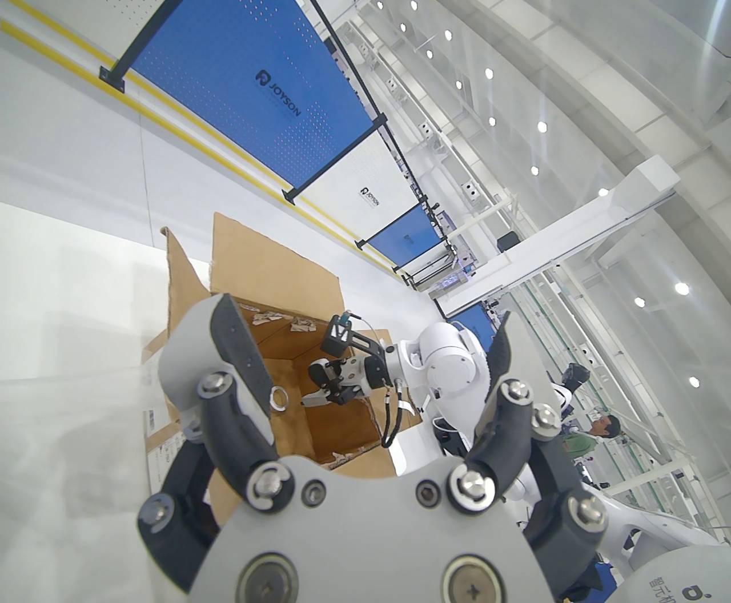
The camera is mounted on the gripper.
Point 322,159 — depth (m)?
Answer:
2.46 meters
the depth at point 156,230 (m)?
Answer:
1.19 meters
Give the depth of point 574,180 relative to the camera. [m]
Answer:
5.81 meters
